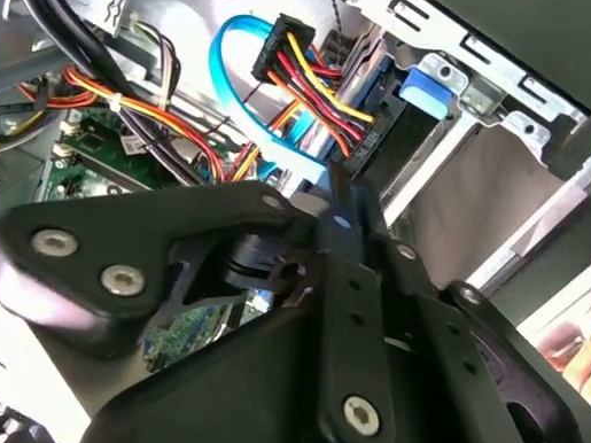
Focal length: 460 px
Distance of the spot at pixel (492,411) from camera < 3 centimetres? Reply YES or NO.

NO

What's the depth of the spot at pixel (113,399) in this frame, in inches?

About 2.4 inches

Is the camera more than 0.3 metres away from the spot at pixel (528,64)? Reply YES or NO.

NO

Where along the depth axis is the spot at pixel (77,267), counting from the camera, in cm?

About 7.1 centimetres

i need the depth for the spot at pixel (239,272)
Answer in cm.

About 11.0 centimetres

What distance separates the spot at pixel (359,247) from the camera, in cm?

About 11.6 centimetres

